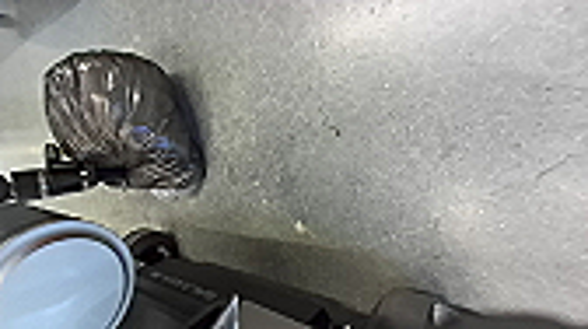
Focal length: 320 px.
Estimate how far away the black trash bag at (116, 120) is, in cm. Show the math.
True span ≈ 25.0 cm
Edge pixels: (50, 120), (190, 120)
Apparent span = 190 - 50 = 140 px
Distance from the camera = focal length × true span / apparent span = 320 × 25.0 / 140 = 57.1 cm
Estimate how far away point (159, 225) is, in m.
0.77
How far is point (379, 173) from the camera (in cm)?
43.6
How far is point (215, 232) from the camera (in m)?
0.65
